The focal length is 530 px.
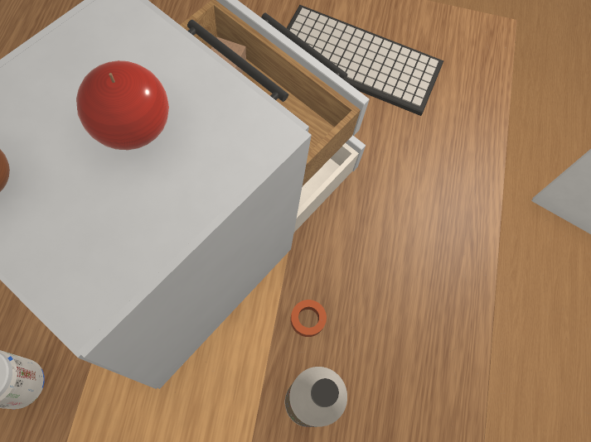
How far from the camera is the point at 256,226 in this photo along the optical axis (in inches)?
23.57

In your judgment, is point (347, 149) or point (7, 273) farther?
point (347, 149)

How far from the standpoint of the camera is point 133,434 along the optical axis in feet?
2.470

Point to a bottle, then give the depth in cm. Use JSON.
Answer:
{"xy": [316, 397], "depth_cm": 58.2}

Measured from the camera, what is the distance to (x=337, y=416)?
633mm

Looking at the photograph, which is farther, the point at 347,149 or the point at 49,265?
the point at 347,149

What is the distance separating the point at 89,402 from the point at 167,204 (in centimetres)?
42.4

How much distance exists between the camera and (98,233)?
0.480 metres

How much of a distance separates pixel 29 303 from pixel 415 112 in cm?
73.9

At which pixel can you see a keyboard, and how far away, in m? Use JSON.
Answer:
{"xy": [370, 60], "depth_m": 1.002}

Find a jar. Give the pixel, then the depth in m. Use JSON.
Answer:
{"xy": [2, 380], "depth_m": 0.658}

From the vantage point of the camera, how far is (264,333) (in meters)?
0.816

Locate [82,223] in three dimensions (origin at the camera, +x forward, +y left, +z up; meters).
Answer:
(0.483, 0.193, -0.002)

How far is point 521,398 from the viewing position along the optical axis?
4.616ft

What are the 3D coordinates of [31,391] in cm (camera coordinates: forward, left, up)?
(73.0, 36.1, -23.3)

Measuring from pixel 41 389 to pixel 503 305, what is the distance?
120.2cm

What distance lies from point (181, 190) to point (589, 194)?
1.324 meters

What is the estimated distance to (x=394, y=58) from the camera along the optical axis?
1004mm

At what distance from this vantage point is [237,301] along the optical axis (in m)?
0.804
